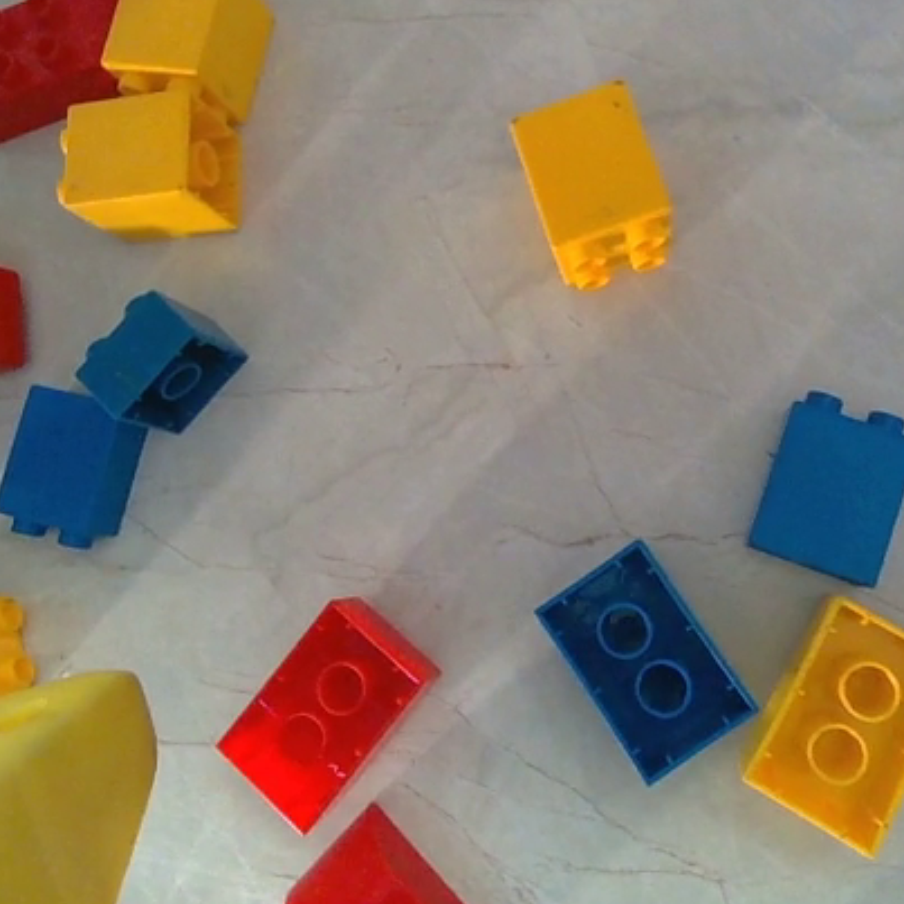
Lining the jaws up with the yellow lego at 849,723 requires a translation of 7.3 cm right and 8.7 cm down.
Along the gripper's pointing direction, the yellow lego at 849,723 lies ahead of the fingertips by 7.9 cm.
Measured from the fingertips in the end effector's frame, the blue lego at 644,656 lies 2.7 cm right, 8.0 cm down and 9.4 cm forward.
